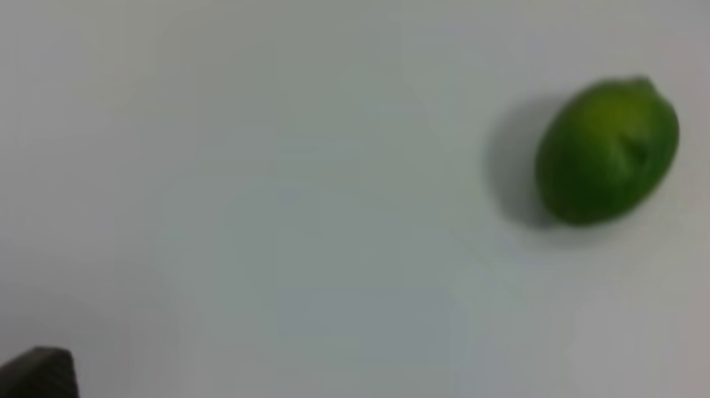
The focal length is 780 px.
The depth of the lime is 39 cm.
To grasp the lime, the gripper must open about 8 cm.
